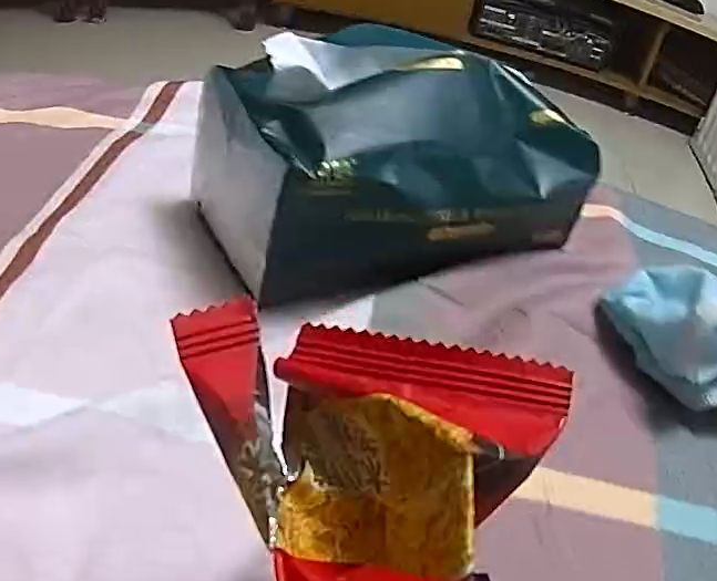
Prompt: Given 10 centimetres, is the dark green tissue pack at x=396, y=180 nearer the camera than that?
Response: nope

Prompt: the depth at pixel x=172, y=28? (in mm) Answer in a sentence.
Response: Pixel x=172, y=28 is at a depth of 2045 millimetres.

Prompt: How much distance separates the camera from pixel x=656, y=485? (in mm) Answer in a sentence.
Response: The depth of pixel x=656, y=485 is 214 millimetres.

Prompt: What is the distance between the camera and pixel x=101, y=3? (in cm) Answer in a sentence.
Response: Pixel x=101, y=3 sits 204.9 centimetres from the camera.

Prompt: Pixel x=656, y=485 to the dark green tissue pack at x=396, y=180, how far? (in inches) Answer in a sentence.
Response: The real-world distance between pixel x=656, y=485 and the dark green tissue pack at x=396, y=180 is approximately 5.5 inches.

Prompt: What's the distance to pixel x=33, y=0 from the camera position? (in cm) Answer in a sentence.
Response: Along the camera's viewing axis, pixel x=33, y=0 is 226.9 centimetres out.

